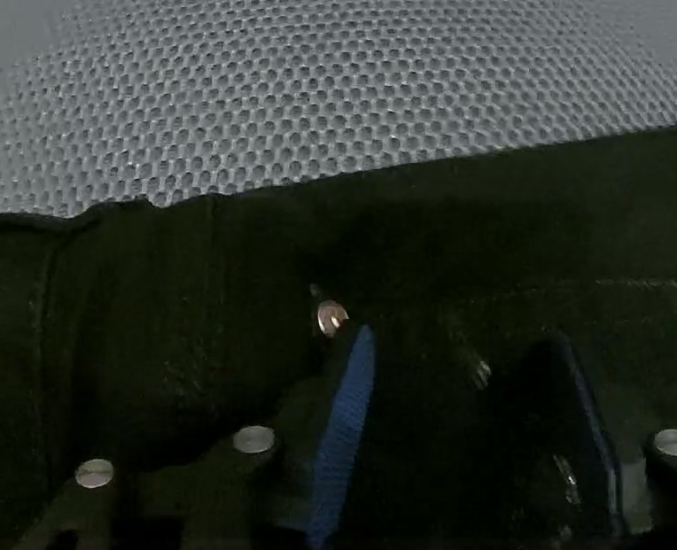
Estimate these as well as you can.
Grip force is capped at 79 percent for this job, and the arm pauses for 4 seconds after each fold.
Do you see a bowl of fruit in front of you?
No, there isn't one.
What depth does the camera see pixel [175, 204] at?
151 millimetres
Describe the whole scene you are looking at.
A dark piece of fabric with seams and a small shiny metal piece fills much of the view, lying against a pale grey surface with a honeycomb-like mesh pattern. Dark gripper parts with round silver screw heads and a blue strip reach in from the bottom. The lower part of the picture is quite dim.
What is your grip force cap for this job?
My grip force is capped at 79 percent.
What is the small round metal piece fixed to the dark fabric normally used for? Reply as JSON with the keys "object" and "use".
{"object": "metal button or rivet", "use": "fastening or reinforcing a garment"}
